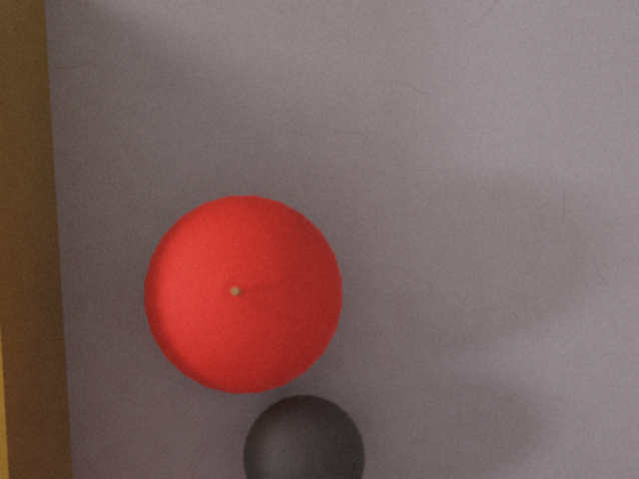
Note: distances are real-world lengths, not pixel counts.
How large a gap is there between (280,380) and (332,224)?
0.241ft

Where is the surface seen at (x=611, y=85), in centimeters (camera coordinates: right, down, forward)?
(11.2, -5.9, 37.8)

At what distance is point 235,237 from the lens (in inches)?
12.32

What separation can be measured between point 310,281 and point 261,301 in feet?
0.06

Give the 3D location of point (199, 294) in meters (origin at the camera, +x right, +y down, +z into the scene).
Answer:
(-0.038, 0.017, 0.309)

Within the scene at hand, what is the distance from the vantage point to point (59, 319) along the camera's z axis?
363mm

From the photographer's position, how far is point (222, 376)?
318 millimetres

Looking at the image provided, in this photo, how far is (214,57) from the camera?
1.238 ft

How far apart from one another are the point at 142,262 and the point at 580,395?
172 millimetres

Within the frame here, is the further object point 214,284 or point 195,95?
point 195,95

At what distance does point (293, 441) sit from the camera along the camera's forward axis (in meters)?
0.33

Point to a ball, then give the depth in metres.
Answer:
(304, 442), 0.325 metres

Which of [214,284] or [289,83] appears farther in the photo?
[289,83]

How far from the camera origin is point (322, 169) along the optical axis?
0.37m

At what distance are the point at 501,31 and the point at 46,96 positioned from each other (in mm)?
175

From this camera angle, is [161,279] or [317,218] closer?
[161,279]

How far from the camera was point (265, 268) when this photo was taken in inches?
12.20

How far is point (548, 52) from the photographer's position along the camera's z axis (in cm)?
37.8
